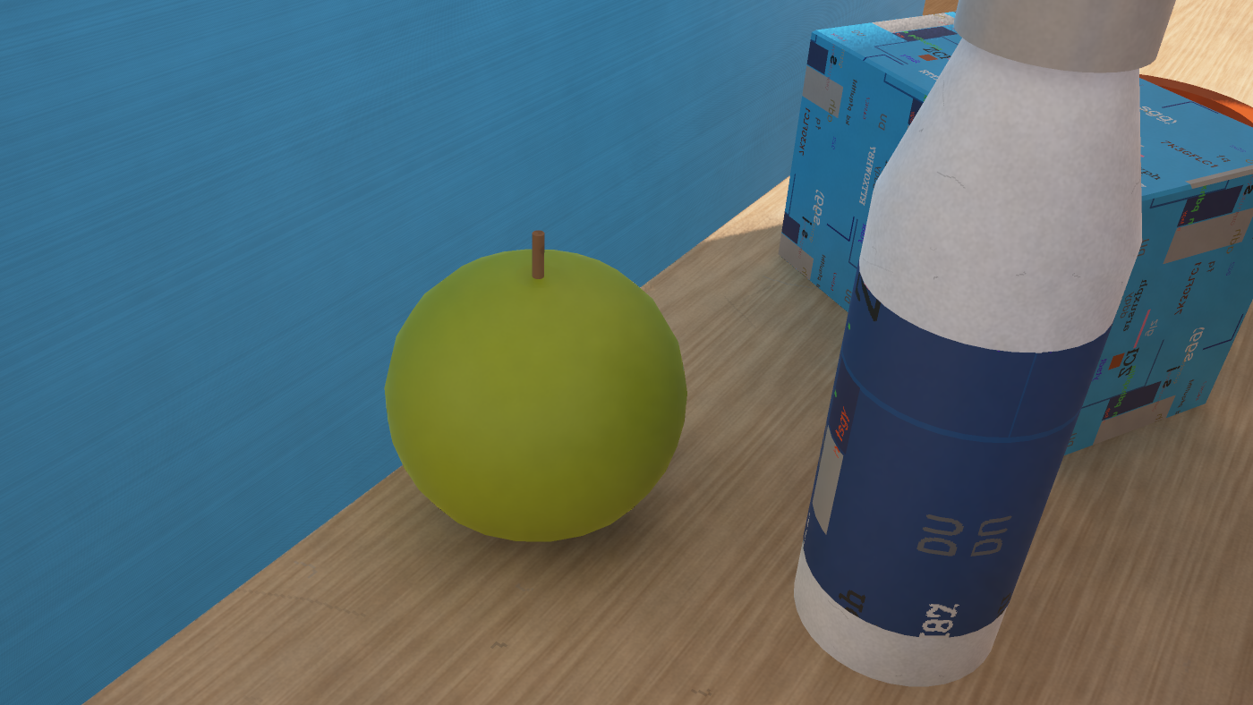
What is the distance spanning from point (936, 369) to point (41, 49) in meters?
0.464

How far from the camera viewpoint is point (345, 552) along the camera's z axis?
0.244 m

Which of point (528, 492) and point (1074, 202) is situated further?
point (528, 492)

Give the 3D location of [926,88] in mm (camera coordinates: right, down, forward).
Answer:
(79, -69, 285)

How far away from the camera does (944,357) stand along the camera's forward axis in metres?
0.177

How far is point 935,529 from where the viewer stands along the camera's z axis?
19.6 centimetres

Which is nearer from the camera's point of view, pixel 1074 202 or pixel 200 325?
pixel 1074 202

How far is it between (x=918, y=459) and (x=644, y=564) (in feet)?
0.257

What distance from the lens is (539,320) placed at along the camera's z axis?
216 millimetres

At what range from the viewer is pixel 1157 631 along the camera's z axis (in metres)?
0.237

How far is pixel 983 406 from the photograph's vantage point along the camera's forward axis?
0.590 feet

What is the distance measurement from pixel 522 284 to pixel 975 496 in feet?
0.320

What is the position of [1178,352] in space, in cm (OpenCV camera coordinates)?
(14.3, 0.0, 28.2)

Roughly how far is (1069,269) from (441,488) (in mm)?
127

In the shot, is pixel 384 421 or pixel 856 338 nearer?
pixel 856 338

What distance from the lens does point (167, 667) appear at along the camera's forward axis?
21.6 centimetres

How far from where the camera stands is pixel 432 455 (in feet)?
0.719
